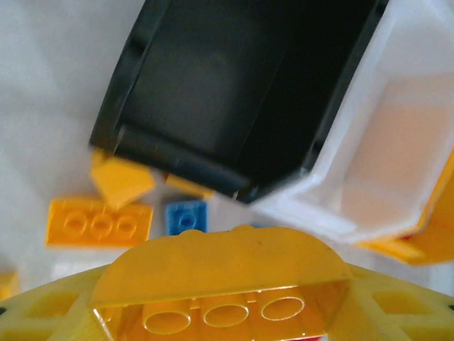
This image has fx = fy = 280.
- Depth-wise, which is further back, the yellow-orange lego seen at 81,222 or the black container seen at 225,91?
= black container
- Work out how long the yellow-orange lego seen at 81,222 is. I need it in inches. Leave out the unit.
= 2.5
